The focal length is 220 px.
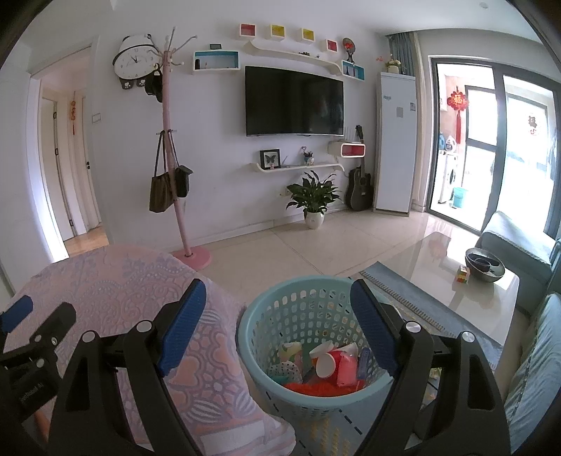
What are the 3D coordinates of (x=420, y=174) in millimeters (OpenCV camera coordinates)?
(1771, -671, 2259)

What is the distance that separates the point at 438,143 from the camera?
2.131 meters

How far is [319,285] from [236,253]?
136.8 centimetres

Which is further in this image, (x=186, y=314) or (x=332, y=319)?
(x=332, y=319)

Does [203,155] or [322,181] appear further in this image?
[322,181]

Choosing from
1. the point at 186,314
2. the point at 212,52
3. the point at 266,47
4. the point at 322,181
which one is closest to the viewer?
the point at 186,314

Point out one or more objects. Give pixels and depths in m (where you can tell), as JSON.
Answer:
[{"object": "pink patterned cloth", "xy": [116, 281], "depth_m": 0.273}, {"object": "red wrapper", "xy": [347, 368], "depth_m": 0.298}, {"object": "potted plant", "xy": [314, 199], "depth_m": 1.933}, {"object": "light blue plastic basket", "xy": [281, 316], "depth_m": 0.413}, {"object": "grey sofa", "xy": [508, 238]}, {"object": "pink coat stand", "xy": [175, 196], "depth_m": 1.380}]

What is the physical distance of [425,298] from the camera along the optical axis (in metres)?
0.644

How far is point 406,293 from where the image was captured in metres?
0.683

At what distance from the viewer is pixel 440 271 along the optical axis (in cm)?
76.9

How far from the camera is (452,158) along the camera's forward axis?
8.560 feet

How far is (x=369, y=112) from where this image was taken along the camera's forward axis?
220.4 cm

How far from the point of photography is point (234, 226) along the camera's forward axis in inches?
76.59

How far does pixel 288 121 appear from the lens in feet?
5.783

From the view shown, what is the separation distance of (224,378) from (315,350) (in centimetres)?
27.3

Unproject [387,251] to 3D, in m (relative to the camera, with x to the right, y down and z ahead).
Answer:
(0.913, 0.205, 1.684)

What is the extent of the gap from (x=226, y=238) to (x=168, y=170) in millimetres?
848

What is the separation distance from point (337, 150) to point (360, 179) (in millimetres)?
512
